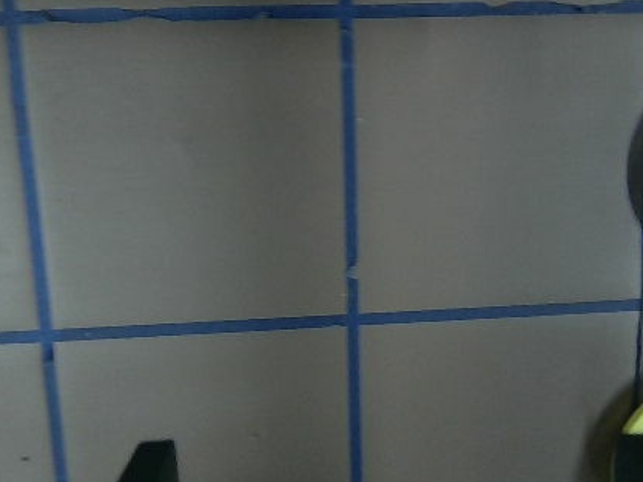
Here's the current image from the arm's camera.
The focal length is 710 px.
the surface at (397, 120) to the surface at (34, 388) straight line (cm) = 36
range to the surface at (397, 120) (cm) = 54
depth to the surface at (121, 331) (cm) = 58
the surface at (34, 388) distance to camera (cm) = 58
